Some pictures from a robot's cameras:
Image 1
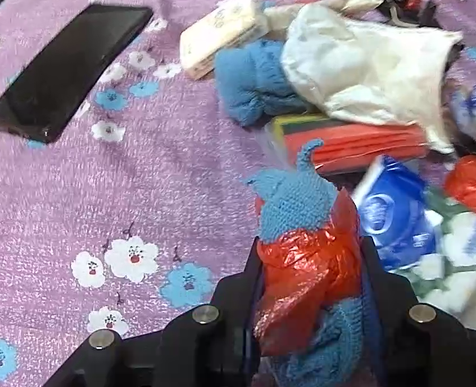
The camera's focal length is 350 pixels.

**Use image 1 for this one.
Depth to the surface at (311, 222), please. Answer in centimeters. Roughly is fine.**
10 cm

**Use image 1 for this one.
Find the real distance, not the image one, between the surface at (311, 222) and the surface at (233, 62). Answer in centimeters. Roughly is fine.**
13 cm

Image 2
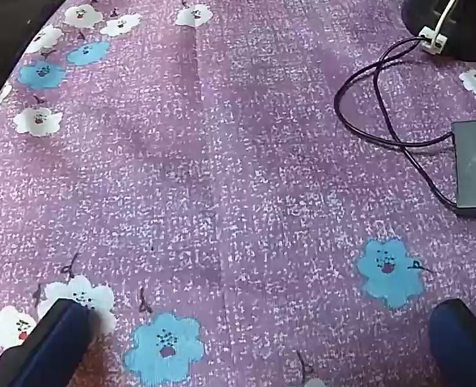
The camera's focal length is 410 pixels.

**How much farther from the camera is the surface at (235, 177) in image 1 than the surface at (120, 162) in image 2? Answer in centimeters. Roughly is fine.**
5 cm

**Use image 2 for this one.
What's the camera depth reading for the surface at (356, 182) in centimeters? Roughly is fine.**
14 cm

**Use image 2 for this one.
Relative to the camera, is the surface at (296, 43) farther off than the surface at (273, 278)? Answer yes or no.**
yes

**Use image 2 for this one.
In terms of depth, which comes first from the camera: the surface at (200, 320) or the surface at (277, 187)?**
the surface at (200, 320)

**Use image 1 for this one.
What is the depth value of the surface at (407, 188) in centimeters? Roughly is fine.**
15 cm

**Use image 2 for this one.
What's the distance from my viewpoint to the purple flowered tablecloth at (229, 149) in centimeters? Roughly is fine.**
15 cm

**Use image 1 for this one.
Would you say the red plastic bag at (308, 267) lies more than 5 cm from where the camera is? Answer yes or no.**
yes

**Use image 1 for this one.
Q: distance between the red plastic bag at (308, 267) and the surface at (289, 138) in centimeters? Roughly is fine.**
10 cm

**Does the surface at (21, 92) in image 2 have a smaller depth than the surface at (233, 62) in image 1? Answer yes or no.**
yes

